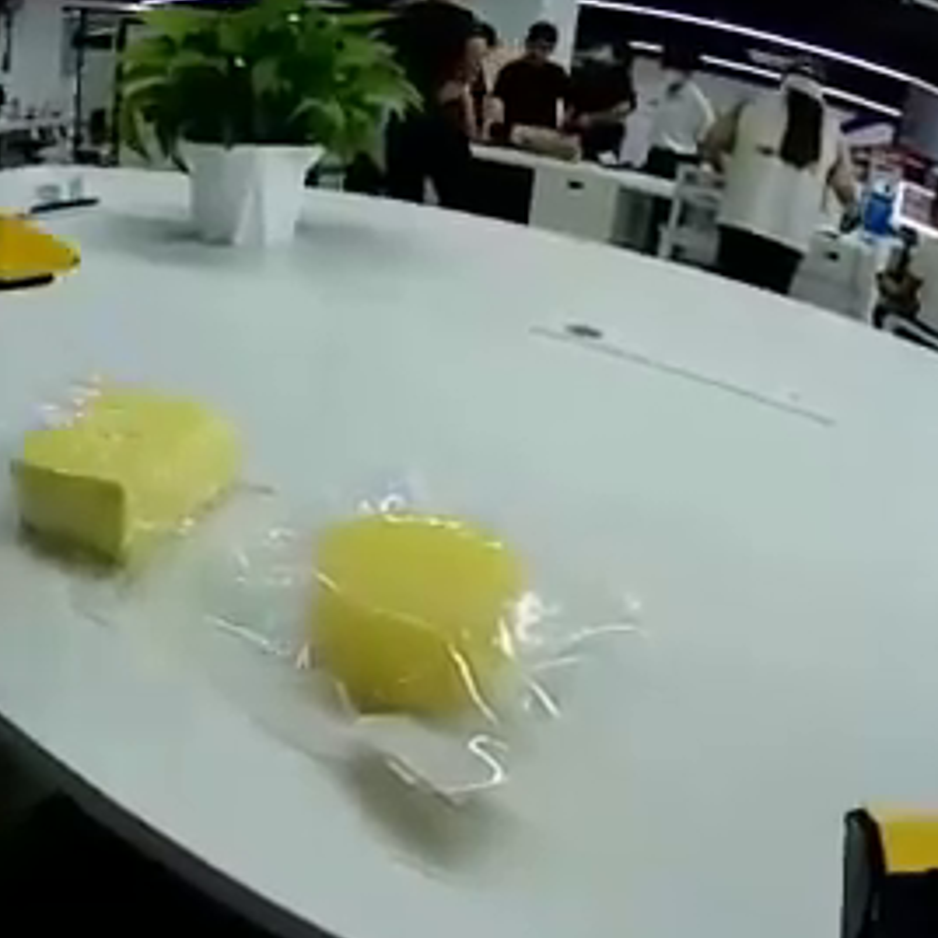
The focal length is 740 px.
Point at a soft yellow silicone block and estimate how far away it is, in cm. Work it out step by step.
Position in the image: (421, 593)
Edge pixels: (311, 605), (510, 624)
Size in pixels = √((510 - 311)² + (624 - 605)²) = 200 px
True size ≈ 7.0 cm
Distance from the camera = focal length · true size / size in pixels = 740 · 7.0 / 200 = 25.9 cm
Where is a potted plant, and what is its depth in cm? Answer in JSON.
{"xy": [288, 78], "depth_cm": 72.7}
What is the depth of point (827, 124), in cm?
217.2
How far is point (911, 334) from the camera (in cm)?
224.1
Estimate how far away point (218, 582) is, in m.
0.30
